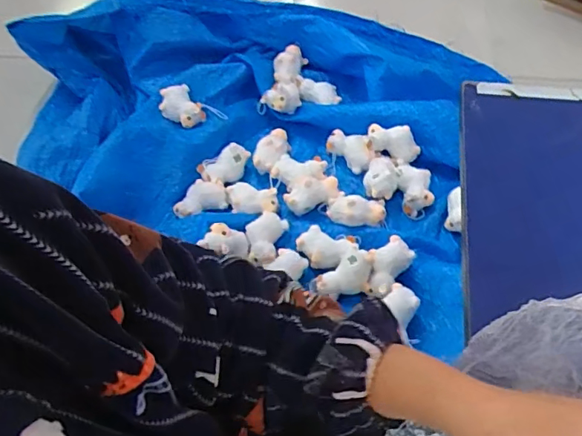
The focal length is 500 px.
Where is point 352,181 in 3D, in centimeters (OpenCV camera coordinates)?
(13.7, -8.2, 112.4)

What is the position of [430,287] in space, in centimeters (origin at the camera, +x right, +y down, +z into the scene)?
(26.9, 13.3, 96.4)

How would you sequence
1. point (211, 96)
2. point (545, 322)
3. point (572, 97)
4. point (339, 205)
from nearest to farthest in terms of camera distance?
1. point (545, 322)
2. point (572, 97)
3. point (339, 205)
4. point (211, 96)

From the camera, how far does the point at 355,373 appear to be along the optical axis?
31.5 cm

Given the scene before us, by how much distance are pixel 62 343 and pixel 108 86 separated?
1.050m

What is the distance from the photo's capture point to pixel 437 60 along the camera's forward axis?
1218 millimetres

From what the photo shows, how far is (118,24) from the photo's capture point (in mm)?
1183

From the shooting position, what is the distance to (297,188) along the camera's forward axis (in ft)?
3.516

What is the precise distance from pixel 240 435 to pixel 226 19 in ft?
3.331

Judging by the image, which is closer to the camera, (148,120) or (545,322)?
(545,322)

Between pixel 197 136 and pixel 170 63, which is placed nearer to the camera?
pixel 197 136

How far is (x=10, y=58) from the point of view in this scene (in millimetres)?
1311

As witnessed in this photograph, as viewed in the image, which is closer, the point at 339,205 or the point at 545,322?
the point at 545,322

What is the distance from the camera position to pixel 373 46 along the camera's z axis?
120.0cm

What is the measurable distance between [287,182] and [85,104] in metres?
0.514

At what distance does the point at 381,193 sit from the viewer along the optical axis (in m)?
1.052

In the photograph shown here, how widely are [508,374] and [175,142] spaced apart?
876 mm

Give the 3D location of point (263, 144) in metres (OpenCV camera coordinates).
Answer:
(-0.060, -0.162, 1.112)

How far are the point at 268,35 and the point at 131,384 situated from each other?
1.122 meters

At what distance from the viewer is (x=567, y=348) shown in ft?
1.179

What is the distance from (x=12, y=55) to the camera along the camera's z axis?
4.287 ft

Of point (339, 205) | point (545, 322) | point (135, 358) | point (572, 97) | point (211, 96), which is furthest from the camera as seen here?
point (211, 96)

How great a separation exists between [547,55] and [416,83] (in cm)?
66.3
